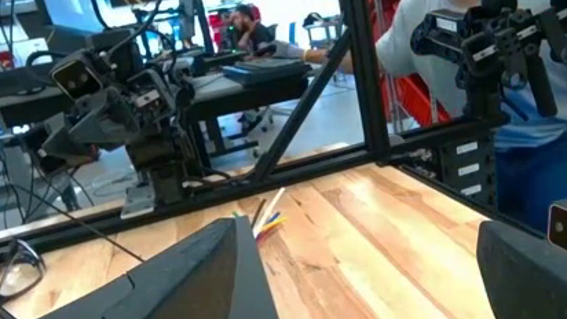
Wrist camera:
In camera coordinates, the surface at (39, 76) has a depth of ninety centimetres.
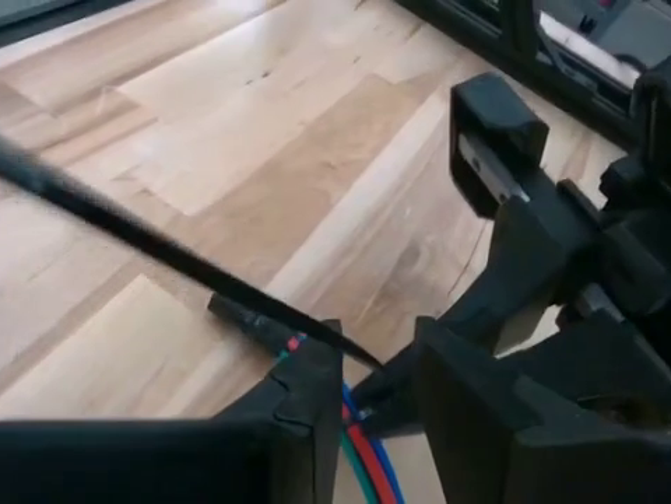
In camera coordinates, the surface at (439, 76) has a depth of thirty-six centimetres.
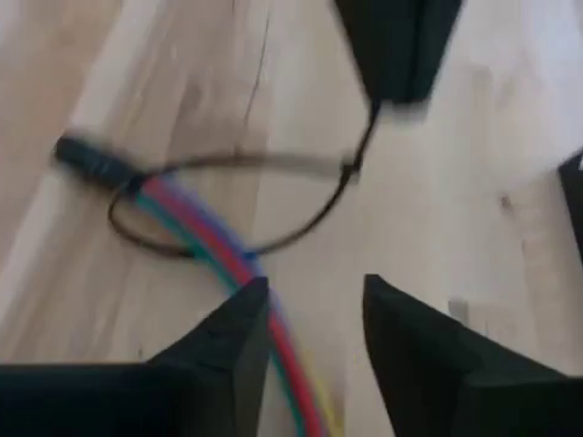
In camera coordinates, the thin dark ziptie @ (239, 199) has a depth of seventeen centimetres.
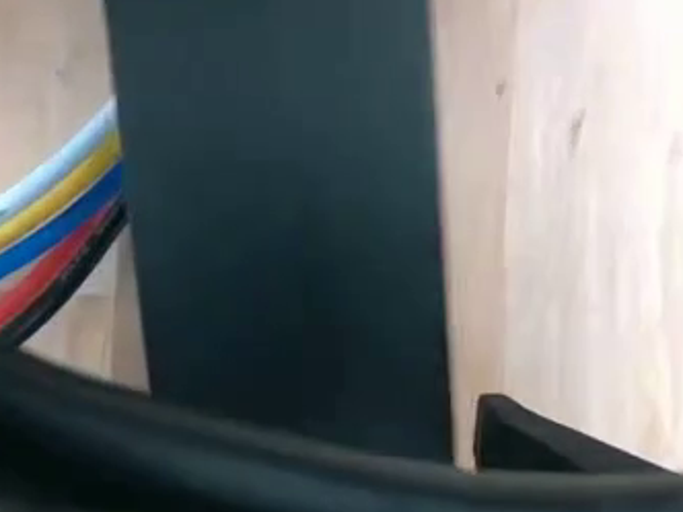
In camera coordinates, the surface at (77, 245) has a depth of fourteen centimetres.
